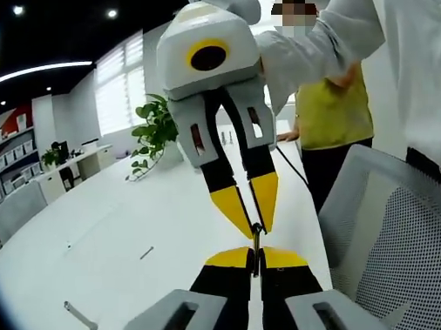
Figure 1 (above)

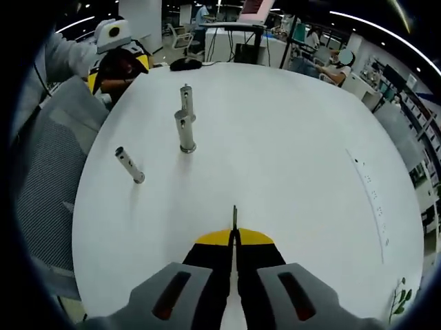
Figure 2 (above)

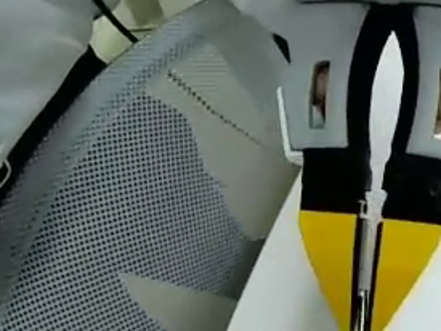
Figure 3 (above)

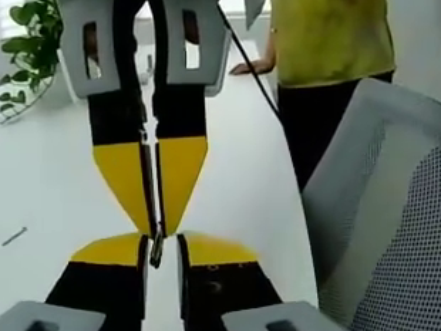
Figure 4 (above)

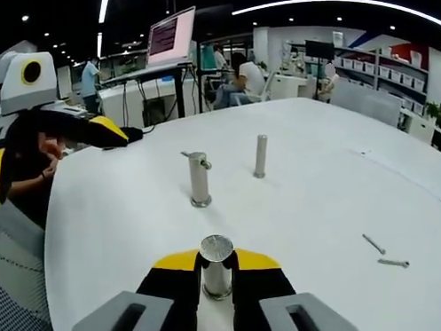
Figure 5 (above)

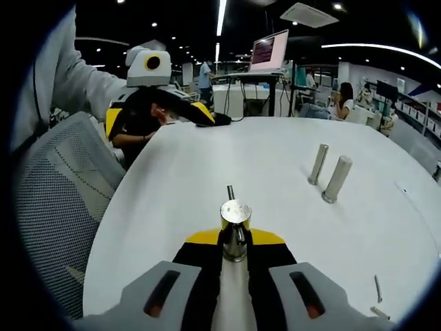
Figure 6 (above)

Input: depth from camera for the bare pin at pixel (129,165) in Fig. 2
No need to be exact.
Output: 15 centimetres
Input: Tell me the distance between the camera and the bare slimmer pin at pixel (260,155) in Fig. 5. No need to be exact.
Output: 26 centimetres
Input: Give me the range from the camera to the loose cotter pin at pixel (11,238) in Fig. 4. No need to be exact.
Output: 28 centimetres
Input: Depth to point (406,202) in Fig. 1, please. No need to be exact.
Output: 13 centimetres
